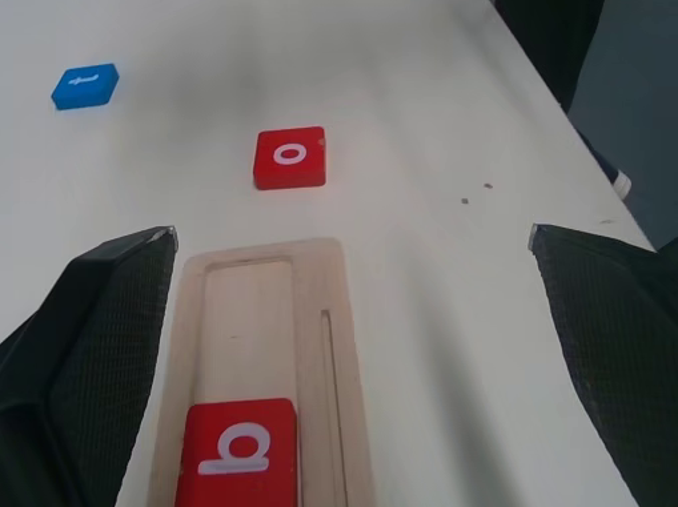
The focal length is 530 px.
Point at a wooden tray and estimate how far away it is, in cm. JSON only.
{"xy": [263, 320], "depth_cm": 17.6}
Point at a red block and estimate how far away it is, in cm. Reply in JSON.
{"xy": [289, 153], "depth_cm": 23.5}
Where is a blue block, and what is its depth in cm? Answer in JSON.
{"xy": [81, 87], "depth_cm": 29.9}
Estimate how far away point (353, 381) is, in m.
0.157
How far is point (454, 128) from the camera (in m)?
0.244
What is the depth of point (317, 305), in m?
0.177
